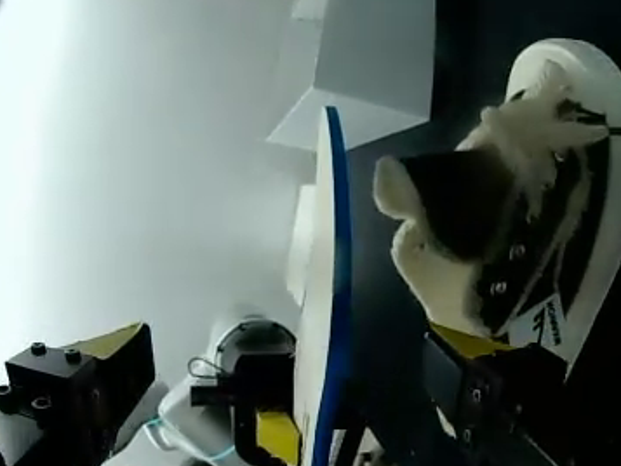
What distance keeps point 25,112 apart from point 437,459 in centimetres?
190.2

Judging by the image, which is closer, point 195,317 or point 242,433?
point 242,433

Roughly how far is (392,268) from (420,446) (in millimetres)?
209

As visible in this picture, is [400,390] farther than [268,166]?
No

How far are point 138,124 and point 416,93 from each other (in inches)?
54.29

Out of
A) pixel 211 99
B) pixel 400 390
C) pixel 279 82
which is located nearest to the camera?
pixel 400 390

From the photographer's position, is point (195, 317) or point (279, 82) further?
point (195, 317)

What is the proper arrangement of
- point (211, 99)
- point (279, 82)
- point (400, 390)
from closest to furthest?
point (400, 390), point (279, 82), point (211, 99)

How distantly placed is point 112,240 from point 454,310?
156.0 cm

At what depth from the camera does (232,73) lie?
1473 millimetres

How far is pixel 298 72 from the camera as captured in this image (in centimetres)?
69.2

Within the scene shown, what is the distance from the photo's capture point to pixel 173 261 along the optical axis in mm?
1517

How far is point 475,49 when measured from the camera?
11.96 inches

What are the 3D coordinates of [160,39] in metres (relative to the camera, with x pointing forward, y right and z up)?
(1.376, -0.664, 0.859)

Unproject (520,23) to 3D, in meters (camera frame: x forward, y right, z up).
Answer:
(0.238, 0.184, 0.173)

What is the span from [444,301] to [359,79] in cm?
25.4

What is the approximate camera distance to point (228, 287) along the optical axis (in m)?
1.588

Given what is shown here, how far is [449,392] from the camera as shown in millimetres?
92

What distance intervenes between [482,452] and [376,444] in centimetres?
193.9

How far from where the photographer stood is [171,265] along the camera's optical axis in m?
1.516

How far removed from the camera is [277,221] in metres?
1.605

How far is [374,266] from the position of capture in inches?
18.78

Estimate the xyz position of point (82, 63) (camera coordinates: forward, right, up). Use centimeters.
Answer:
(130.4, -103.3, 75.6)
